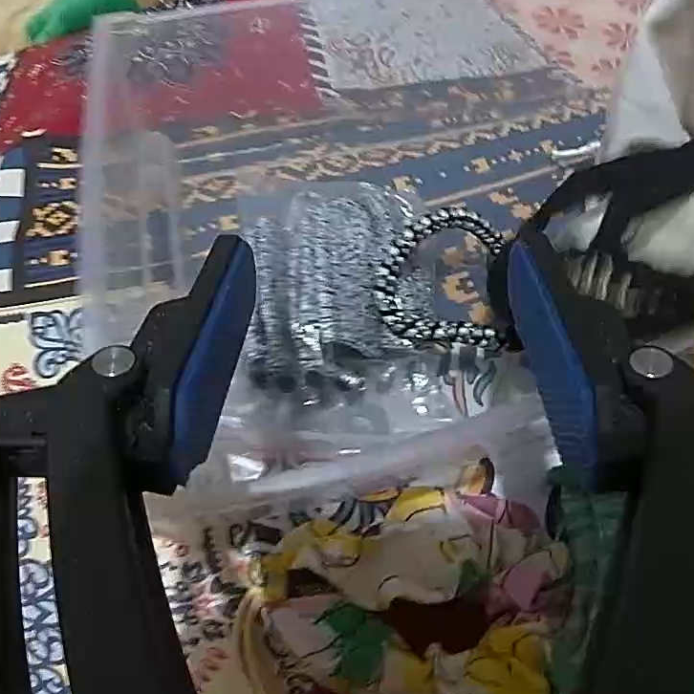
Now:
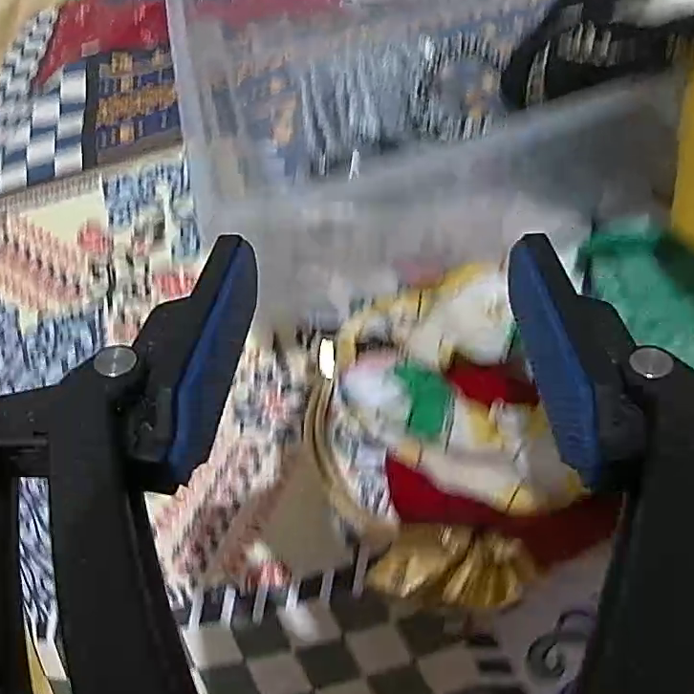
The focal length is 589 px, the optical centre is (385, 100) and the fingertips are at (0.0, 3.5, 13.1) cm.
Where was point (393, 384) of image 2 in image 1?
[325, 627]
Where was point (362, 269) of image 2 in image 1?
[306, 486]
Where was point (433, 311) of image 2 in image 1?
[376, 550]
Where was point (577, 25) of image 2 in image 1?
[591, 251]
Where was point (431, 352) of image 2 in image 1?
[369, 598]
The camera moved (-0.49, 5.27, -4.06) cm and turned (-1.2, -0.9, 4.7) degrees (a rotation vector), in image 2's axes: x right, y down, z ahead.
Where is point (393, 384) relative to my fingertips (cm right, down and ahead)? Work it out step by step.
Match in image 1: (325, 627)
Lens distortion: too large to triangulate
Estimated depth ≈ 14.5 cm
Right of the camera ≈ 0.2 cm
Down from the camera ≈ 7.6 cm
Offset = (right, down, depth) - fingertips = (0.2, 7.6, 14.5) - (0.0, 3.5, 13.1) = (0.2, 4.1, 1.4) cm
If I closed now, would that point be between the fingertips? no
